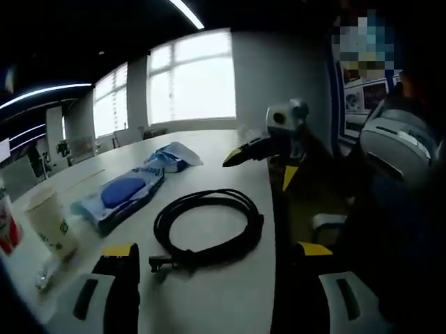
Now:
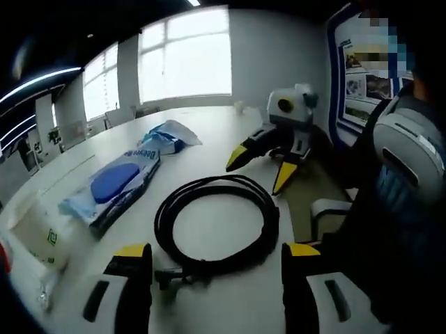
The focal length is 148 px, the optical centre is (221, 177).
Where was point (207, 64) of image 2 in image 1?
[212, 87]
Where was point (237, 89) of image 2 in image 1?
[240, 112]
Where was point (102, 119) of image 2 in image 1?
[111, 137]
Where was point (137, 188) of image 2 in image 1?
[143, 197]
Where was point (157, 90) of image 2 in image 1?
[165, 112]
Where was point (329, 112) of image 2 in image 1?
[331, 129]
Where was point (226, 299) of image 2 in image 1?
[207, 286]
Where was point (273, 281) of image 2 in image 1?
[252, 274]
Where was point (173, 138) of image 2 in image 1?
[177, 159]
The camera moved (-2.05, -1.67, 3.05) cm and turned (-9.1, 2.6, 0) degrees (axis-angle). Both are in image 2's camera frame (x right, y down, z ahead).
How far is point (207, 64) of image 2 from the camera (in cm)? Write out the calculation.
Match in image 1: (212, 87)
Lens distortion: too large to triangulate
Depth by eye ≈ 185.7 cm
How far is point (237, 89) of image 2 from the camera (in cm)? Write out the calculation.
Match in image 1: (240, 112)
Lens distortion: too large to triangulate
Depth by eye ≈ 197.3 cm
